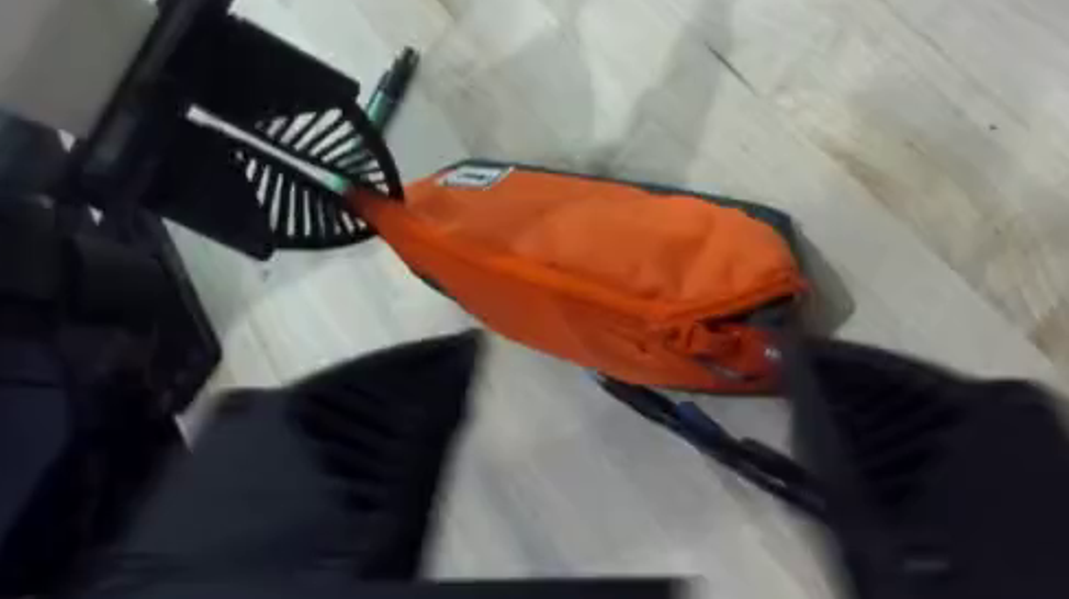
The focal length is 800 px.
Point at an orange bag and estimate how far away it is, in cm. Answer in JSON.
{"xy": [626, 275], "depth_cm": 30.7}
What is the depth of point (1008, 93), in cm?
32.2
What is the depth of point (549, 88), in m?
0.446
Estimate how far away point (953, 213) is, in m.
0.327
